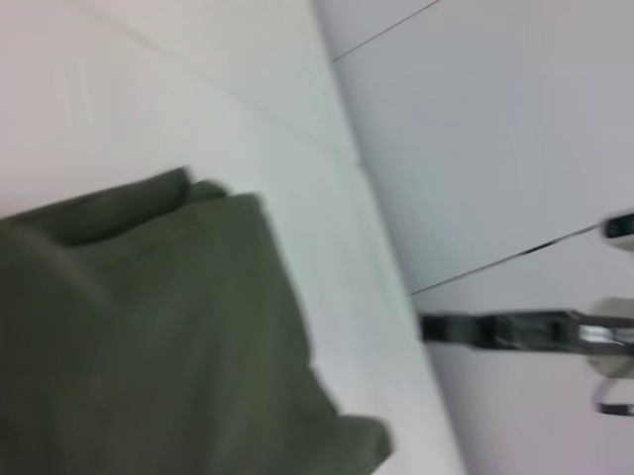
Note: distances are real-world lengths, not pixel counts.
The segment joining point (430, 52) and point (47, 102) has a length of 634 millimetres.
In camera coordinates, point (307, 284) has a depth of 551 millimetres.
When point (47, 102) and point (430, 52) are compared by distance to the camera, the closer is point (47, 102).
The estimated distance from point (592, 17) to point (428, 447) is 565 millimetres.
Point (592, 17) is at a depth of 763 millimetres.
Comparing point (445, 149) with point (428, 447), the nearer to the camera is point (428, 447).
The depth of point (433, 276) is 838 millimetres.
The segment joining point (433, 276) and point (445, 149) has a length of 177 millimetres.
